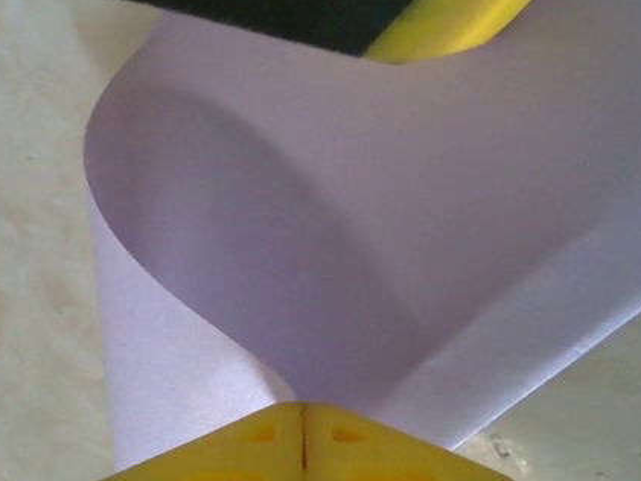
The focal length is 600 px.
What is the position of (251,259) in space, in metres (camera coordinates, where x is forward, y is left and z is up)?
(0.120, 0.014, -0.004)

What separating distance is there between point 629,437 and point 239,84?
94mm

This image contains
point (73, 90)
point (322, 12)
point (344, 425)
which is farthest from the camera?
point (73, 90)

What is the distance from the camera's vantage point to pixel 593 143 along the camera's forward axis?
98mm

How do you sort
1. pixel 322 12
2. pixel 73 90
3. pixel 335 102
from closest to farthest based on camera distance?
pixel 322 12, pixel 335 102, pixel 73 90

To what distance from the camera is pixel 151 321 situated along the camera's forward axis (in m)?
0.13

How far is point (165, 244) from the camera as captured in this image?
0.412 ft

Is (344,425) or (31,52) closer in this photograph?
(344,425)

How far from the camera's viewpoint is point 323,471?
0.07m

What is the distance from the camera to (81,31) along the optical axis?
127 millimetres

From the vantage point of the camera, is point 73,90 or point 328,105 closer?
point 328,105

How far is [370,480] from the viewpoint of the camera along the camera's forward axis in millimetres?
72

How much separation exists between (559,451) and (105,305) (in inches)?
3.87

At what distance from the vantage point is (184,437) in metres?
0.14

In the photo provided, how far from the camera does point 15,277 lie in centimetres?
14.7

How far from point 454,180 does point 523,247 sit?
0.054 ft

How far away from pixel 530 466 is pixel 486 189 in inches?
2.02

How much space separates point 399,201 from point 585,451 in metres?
0.06

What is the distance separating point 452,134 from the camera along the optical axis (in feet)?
0.34

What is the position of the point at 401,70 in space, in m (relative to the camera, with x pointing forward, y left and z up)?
(0.106, -0.014, 0.030)

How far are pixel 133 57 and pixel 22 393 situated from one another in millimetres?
92

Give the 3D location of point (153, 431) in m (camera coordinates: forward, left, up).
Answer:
(0.138, 0.038, -0.044)

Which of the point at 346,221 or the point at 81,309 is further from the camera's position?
the point at 81,309
